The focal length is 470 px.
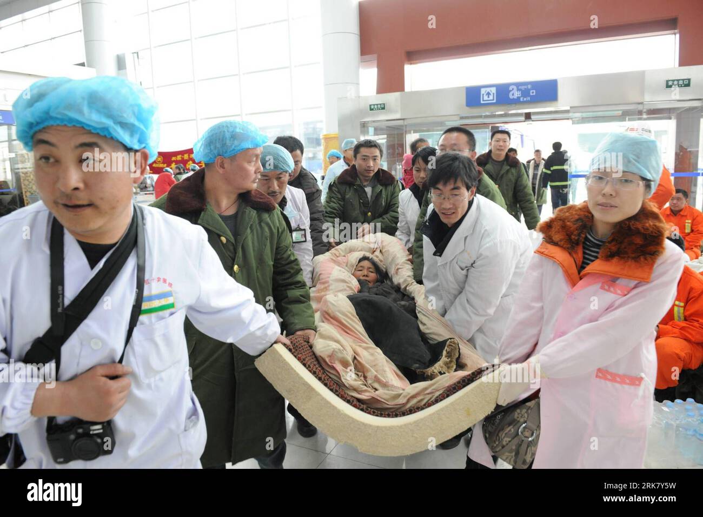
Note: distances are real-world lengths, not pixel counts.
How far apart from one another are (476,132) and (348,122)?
105 inches

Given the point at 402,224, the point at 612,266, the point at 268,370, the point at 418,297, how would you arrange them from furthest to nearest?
1. the point at 402,224
2. the point at 418,297
3. the point at 268,370
4. the point at 612,266

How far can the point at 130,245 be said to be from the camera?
99 cm

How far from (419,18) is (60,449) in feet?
35.8

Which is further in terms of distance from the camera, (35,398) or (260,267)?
(260,267)

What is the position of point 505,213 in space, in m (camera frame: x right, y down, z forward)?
(0.85, -0.25, 2.57)

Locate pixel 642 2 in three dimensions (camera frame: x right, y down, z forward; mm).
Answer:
(5214, -4575, 8414)

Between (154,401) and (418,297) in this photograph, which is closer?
(154,401)

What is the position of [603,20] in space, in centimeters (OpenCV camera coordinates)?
(468, -442, 873)

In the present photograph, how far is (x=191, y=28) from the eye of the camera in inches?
491

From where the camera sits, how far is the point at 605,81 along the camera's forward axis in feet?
25.9

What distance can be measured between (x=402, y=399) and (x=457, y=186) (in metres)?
1.04

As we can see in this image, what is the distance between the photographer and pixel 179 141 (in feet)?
43.4

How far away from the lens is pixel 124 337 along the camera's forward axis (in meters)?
0.98

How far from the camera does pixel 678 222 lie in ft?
16.6

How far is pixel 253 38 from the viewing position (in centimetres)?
1171

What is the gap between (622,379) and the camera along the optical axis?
1.52 metres

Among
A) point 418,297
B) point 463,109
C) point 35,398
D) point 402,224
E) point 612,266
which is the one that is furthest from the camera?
point 463,109

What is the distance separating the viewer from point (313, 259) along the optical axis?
12.0 feet

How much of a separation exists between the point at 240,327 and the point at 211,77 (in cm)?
1272

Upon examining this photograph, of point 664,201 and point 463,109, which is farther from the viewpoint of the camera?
point 463,109

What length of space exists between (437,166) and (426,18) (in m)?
9.08

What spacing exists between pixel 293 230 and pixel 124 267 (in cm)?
218
